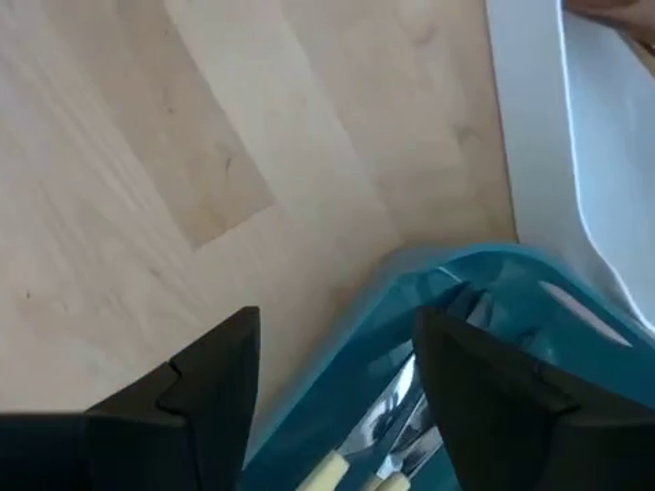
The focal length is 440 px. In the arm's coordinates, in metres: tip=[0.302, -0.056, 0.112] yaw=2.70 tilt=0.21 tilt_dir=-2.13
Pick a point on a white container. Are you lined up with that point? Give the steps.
White container: pixel (620, 171)
Spot straight below the gripper: (311, 249)
Gap right in the picture ~ 0.156 m
Gap up in the picture ~ 0.039 m
Picture right, in the arm's axes = (cos(yaw), sin(yaw)) = (cos(2.70), sin(2.70)) = (-0.904, 0.427)
Picture up, in the arm's axes = (-sin(yaw), cos(yaw)) = (-0.427, -0.904)
Move = gap right * picture right + gap up * picture up = 0.156 * (-0.904, 0.427) + 0.039 * (-0.427, -0.904) = (-0.158, 0.031) m
New position = tip + move = (0.302, -0.056) + (-0.158, 0.031) = (0.144, -0.025) m
Distance to move = sqrt((-0.158)**2 + 0.031**2) = 0.161 m
Lined up (within 0.02 m)? 0.161 >= 0.02, so no
